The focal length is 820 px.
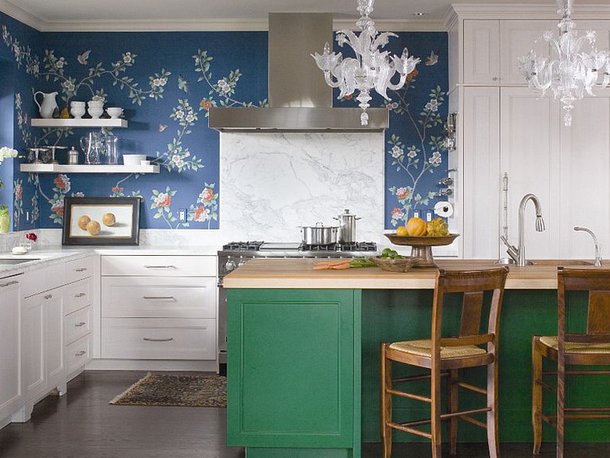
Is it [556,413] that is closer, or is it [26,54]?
[556,413]

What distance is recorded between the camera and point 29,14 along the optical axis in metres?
6.02

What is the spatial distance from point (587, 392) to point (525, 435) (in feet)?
1.22

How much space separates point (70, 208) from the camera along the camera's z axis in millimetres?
6342

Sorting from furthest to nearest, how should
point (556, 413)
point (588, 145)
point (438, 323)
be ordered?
point (588, 145)
point (556, 413)
point (438, 323)

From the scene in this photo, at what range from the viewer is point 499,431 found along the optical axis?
4.06m

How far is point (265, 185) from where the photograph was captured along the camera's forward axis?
6.33 m

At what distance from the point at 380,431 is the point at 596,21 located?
3524 millimetres

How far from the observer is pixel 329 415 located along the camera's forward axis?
3.67m

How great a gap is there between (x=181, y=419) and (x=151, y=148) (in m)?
2.55

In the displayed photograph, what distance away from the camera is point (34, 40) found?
625cm

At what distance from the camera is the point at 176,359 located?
5.85 m

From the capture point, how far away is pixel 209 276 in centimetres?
578

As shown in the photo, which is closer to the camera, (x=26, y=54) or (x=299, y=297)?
(x=299, y=297)

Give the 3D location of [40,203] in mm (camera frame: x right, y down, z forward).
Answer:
(-2069, -201, 6380)

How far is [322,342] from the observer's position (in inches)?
144

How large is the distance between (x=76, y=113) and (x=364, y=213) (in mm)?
2321

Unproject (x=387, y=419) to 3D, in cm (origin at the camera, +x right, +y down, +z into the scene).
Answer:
(37, 85, 367)

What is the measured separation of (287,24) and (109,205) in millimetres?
1951

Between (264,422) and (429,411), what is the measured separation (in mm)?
859

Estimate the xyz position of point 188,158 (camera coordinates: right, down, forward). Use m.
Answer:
(-0.90, -0.55, 6.35)

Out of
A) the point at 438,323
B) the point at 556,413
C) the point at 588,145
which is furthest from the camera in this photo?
the point at 588,145

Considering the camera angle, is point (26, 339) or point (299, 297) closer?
point (299, 297)
